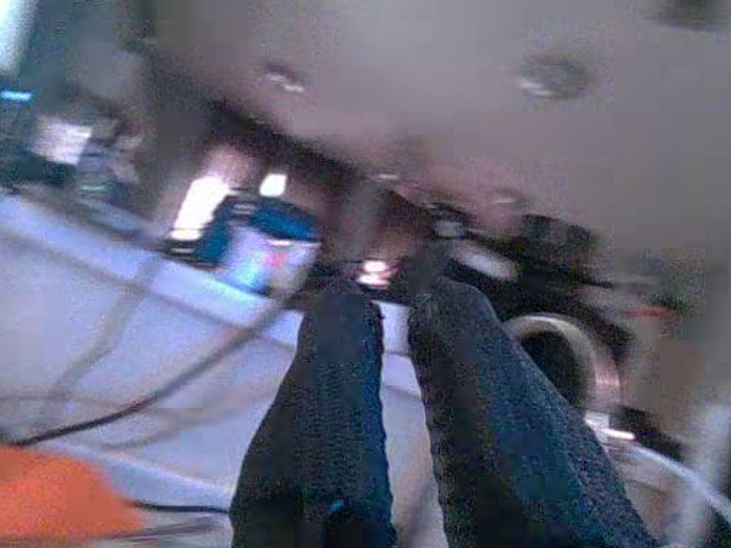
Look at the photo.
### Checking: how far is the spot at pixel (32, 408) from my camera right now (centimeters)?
Around 49.9 cm.

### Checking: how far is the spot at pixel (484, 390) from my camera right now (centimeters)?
Around 6.9 cm.

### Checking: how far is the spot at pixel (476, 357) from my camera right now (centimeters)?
Around 7.4 cm.

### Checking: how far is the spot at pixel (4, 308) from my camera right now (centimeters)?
Around 50.0 cm.

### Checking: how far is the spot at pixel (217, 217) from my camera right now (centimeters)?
Around 63.0 cm.

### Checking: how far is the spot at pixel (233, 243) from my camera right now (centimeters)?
Around 62.3 cm.

